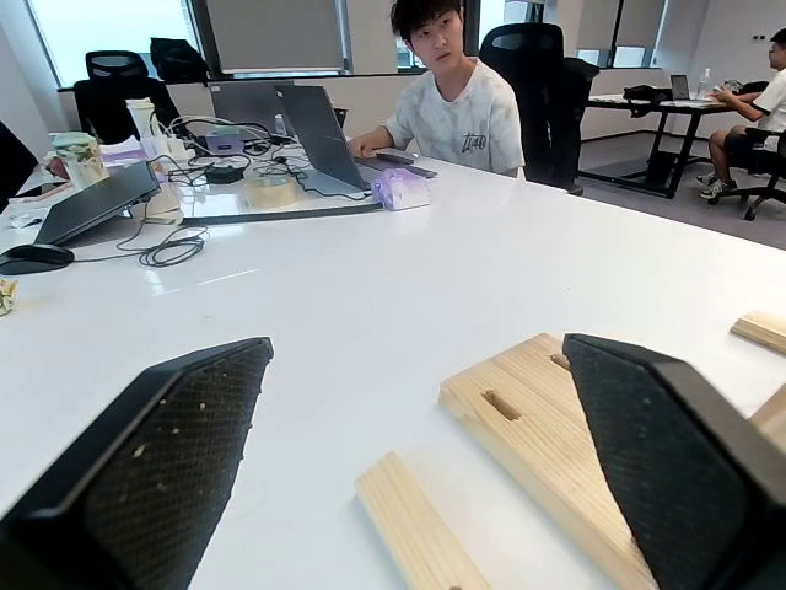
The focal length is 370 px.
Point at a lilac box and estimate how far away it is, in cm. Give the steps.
Position in the image: (399, 187)
Opposite edges: (373, 192), (427, 185)
Span in pixels = √((427 − 373)² + (192 − 185)²) = 54 px
True span ≈ 11.9 cm
Depth = focal length × true span / span in pixels = 370 × 11.9 / 54 = 81.5 cm
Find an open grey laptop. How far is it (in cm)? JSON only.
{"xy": [322, 129], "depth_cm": 89.4}
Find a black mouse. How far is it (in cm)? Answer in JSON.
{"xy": [31, 257], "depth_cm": 55.9}
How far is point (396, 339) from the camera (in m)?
0.414
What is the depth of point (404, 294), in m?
0.497
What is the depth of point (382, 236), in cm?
66.8
